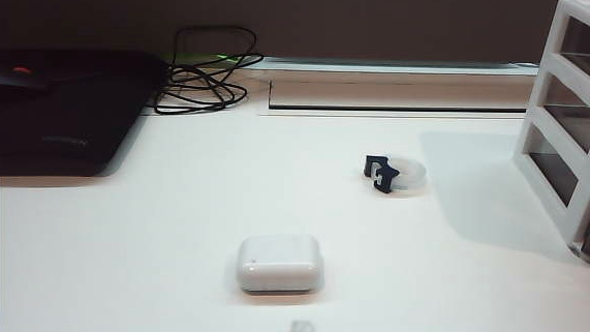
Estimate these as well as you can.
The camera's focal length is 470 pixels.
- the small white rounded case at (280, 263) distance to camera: 30.5cm
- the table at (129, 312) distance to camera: 28.5cm
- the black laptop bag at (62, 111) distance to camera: 46.5cm
